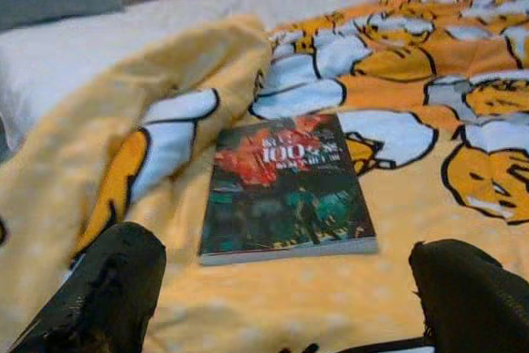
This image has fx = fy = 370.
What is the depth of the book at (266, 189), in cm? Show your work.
Physical span ≈ 13.5 cm
Edges: (209, 194), (357, 182)
Span in the image = √((357 − 209)² + (194 − 182)²) = 148 px
Distance from the camera = focal length × physical span ÷ span in the image = 370 × 13.5 ÷ 148 = 33.8 cm
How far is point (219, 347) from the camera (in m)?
0.234
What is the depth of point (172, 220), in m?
0.324
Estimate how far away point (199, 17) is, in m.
1.048
